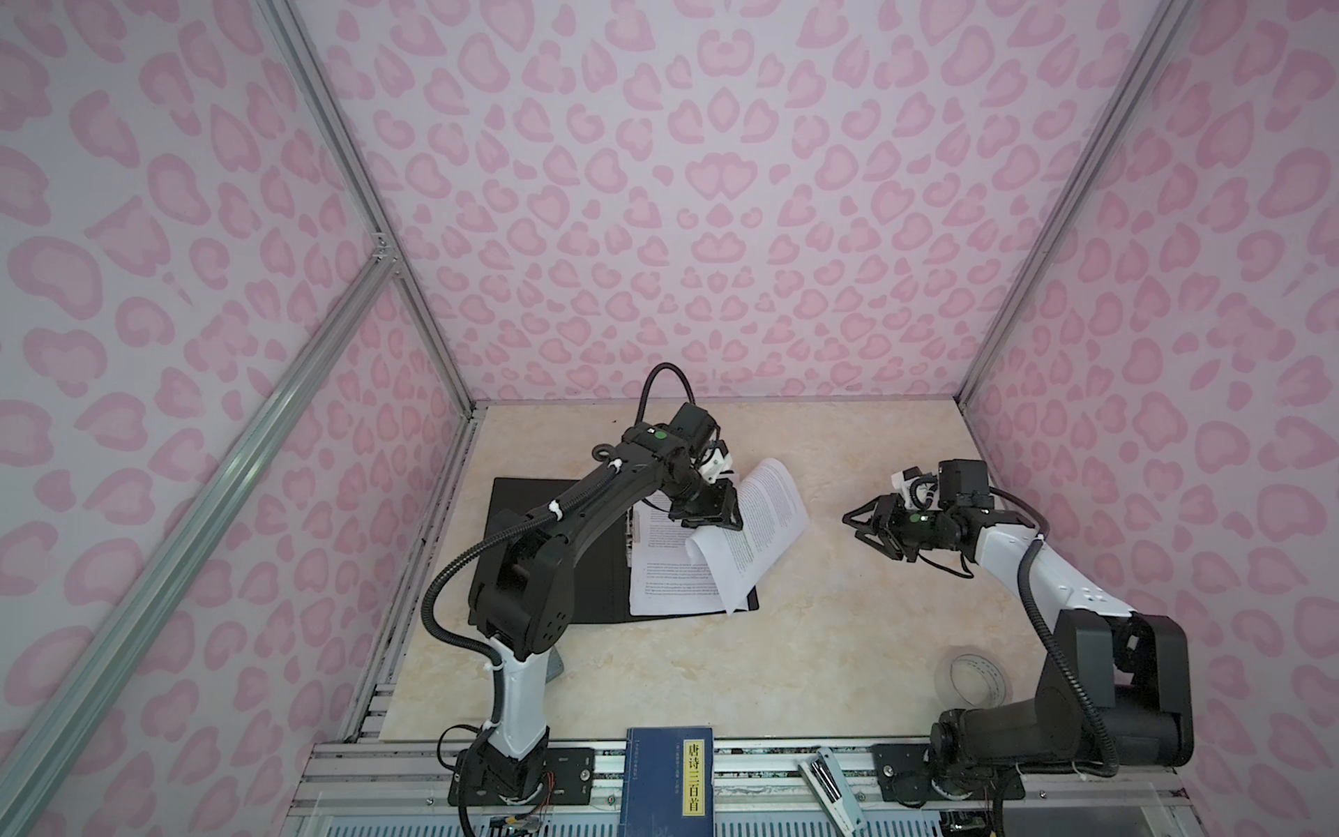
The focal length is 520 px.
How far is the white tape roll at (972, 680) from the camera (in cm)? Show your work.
Edge pixels: (934, 680), (1010, 680)
Real size ≈ 11.6 cm
Size in pixels = 1010 - 934 = 76 px
Distance = focal length · real size / size in pixels = 520 · 11.6 / 76 = 79.4 cm
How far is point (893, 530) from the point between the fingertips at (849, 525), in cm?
10.6
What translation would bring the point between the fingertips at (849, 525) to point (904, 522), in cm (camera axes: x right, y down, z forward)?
5.3, -2.0, -9.8
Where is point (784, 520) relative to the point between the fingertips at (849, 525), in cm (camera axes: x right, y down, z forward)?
-9.7, 0.2, 7.1
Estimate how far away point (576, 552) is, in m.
0.50
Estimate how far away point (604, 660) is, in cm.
85.6
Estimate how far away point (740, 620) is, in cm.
89.6
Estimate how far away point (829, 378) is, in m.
1.23
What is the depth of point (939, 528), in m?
0.74
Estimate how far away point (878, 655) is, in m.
0.86
